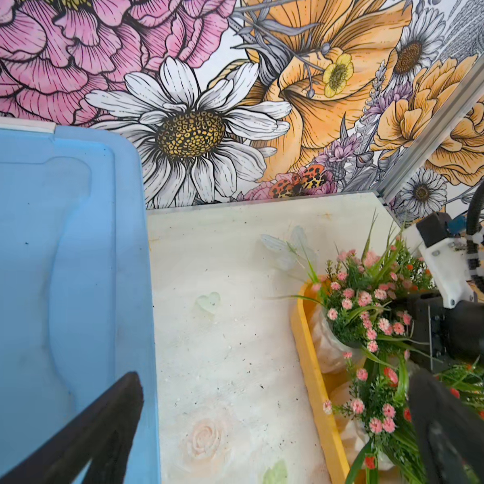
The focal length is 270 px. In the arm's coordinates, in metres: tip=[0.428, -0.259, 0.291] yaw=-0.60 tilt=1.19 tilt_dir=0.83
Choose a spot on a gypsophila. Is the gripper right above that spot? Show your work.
Gypsophila: pixel (357, 309)
Going straight down, the gripper lands at: (192, 448)
Error right in the image ~ 0.146 m
Error up in the image ~ 0.114 m
Image right, in the arm's axes = (cos(yaw), sin(yaw)) = (cos(-0.60), sin(-0.60)) = (0.825, -0.565)
Image up, in the arm's axes = (-sin(yaw), cos(yaw)) = (0.565, 0.825)
Move = error right * image right + error up * image up = 0.146 * (0.825, -0.565) + 0.114 * (0.565, 0.825) = (0.185, 0.012) m
New position = tip + move = (0.428, -0.259) + (0.185, 0.012) = (0.613, -0.247) m
Length of the move = sqrt(0.185**2 + 0.012**2) = 0.185 m
Lined up (within 0.02 m)? 0.185 >= 0.02, so no
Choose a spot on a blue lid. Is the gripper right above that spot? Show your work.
Blue lid: pixel (6, 251)
Going straight down, the gripper lands at: (192, 448)
Error right in the image ~ -0.164 m
Error up in the image ~ 0.090 m
Image right, in the arm's axes = (cos(yaw), sin(yaw)) = (cos(-0.60), sin(-0.60)) = (0.825, -0.565)
Image up, in the arm's axes = (-sin(yaw), cos(yaw)) = (0.565, 0.825)
Move = error right * image right + error up * image up = -0.164 * (0.825, -0.565) + 0.090 * (0.565, 0.825) = (-0.084, 0.167) m
New position = tip + move = (0.428, -0.259) + (-0.084, 0.167) = (0.344, -0.092) m
Length of the move = sqrt((-0.084)**2 + 0.167**2) = 0.187 m
Lined up (within 0.02 m)? 0.187 >= 0.02, so no
